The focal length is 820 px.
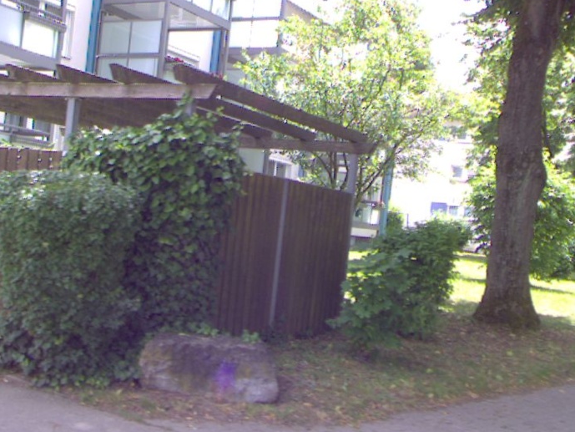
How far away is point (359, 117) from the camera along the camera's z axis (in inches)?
948

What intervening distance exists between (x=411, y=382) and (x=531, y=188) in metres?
4.69

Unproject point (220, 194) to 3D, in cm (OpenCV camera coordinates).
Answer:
(-55, -17, 662)

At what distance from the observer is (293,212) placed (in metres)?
8.30

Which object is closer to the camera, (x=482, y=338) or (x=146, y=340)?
(x=146, y=340)

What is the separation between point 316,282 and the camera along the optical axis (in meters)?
8.95

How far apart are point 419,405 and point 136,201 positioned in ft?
9.11

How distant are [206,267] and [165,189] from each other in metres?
0.76

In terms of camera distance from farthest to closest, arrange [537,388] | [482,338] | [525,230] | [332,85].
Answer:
[332,85]
[525,230]
[482,338]
[537,388]

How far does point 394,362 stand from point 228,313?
1720mm

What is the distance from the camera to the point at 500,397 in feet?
24.9

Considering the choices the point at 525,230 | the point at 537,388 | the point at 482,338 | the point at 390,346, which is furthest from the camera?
the point at 525,230

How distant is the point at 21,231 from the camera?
18.5ft

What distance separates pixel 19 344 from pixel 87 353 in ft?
1.65

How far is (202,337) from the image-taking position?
20.8ft

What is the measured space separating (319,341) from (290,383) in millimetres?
2163

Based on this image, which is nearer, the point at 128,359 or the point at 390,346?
the point at 128,359

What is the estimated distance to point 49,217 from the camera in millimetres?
5593

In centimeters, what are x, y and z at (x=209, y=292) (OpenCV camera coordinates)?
(-66, 62, 684)

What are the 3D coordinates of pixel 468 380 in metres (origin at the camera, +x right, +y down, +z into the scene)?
(1.67, 1.47, 7.76)

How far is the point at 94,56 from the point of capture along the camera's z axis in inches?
925

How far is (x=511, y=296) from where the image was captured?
11.0 metres

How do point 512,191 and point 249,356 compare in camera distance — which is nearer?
point 249,356
